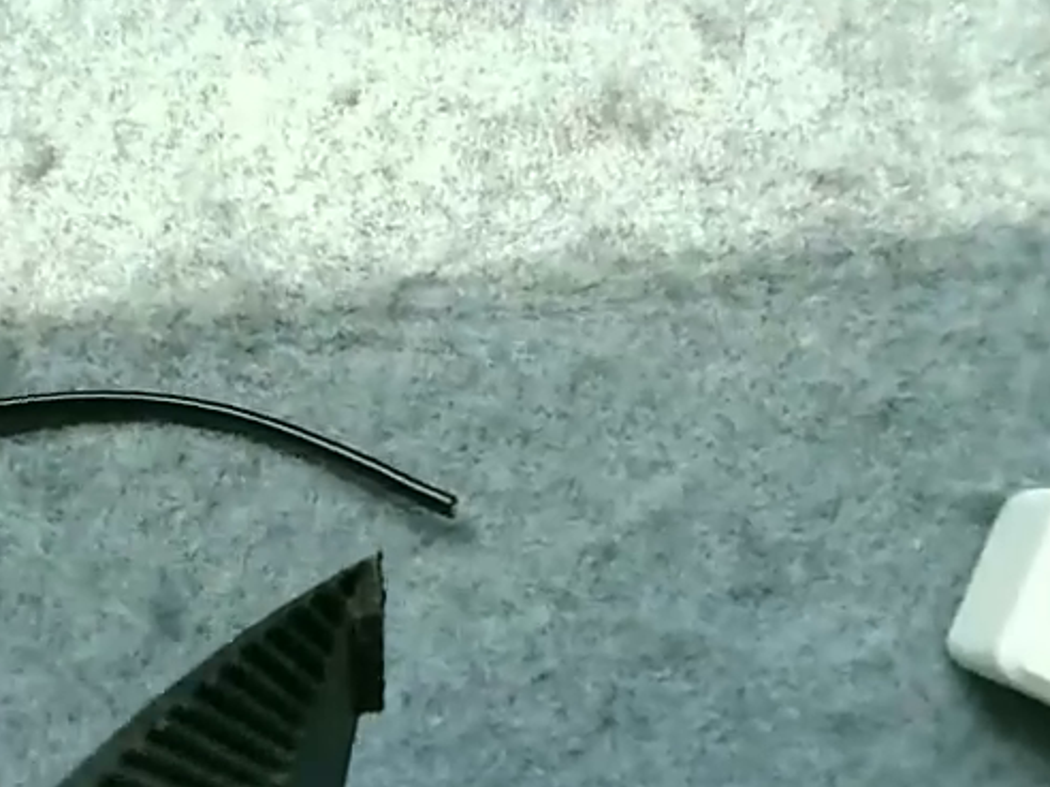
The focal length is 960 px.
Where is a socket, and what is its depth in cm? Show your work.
Position in the image: (1046, 611)
Endpoints: (1032, 489), (1032, 696)
Size in the image = 696 - 489 = 207 px
Physical size ≈ 2.9 cm
Distance = focal length * physical size / size in the image = 960 * 2.9 / 207 = 13.4 cm
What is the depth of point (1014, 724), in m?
0.15
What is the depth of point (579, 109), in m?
0.17
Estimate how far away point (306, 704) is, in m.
0.10
